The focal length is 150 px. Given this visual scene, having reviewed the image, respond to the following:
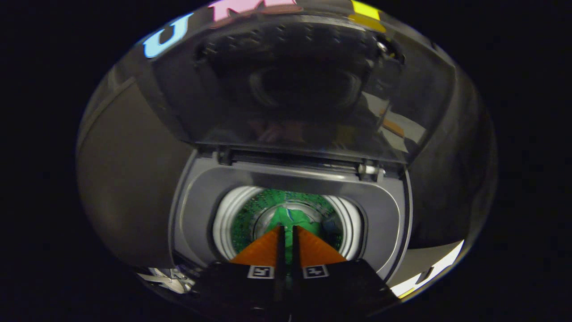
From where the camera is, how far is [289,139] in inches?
6.13

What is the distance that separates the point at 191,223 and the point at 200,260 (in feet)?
0.228

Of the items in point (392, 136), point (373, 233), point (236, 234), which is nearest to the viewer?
point (392, 136)

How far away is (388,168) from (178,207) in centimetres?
31.2

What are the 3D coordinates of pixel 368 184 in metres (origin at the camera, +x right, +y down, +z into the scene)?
(0.101, 0.026, 0.166)

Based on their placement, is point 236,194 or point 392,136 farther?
point 236,194

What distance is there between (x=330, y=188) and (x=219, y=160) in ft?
0.536

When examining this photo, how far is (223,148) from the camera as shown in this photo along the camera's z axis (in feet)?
0.627

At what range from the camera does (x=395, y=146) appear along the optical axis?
13.5 centimetres

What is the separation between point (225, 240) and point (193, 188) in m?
0.119

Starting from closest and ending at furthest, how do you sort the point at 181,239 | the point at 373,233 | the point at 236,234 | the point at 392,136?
the point at 392,136 < the point at 181,239 < the point at 373,233 < the point at 236,234

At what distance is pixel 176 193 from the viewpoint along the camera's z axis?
0.170 meters

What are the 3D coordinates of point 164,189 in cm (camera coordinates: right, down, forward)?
(-22.1, 4.5, 18.6)

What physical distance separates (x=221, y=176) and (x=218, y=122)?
0.324 ft

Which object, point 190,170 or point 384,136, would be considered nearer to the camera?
point 384,136

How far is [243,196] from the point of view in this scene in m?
0.237

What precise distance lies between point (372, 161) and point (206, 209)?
26.0 cm

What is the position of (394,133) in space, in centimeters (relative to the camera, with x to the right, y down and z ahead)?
(10.9, -4.0, 12.1)

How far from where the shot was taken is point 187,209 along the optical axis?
172mm

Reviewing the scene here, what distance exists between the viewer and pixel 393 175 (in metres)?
0.175

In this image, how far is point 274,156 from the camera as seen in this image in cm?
19.2

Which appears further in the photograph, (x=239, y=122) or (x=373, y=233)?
(x=373, y=233)

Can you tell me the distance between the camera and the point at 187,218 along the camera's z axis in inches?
6.61
